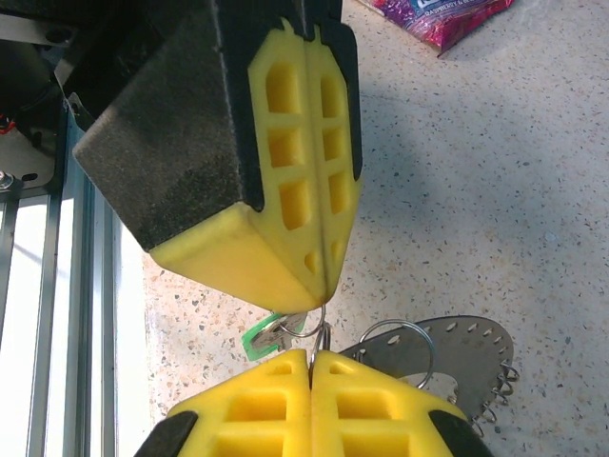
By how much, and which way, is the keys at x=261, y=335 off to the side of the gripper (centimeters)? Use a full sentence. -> Lining my fingers up with the keys at x=261, y=335 takes a sideways move of 1.4 centimeters left.
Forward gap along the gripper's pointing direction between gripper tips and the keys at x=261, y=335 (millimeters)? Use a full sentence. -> The approach-axis offset between the TCP and the keys at x=261, y=335 is 14 millimeters.
